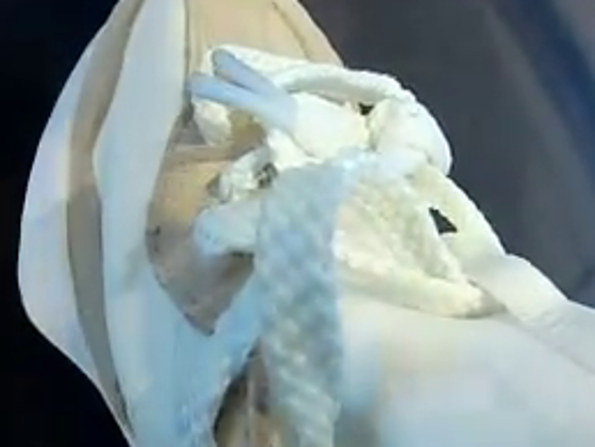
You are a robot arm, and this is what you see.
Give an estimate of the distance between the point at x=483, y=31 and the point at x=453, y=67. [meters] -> That's roughly 0.056 m.
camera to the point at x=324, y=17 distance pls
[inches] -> Estimated at 9.1 in.
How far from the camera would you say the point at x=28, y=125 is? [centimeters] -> That's 16.1 cm.
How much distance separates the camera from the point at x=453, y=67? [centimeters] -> It's 26.3 cm away.
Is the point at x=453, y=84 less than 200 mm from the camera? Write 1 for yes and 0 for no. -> 0
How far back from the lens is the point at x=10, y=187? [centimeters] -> Maybe 15.3 cm.
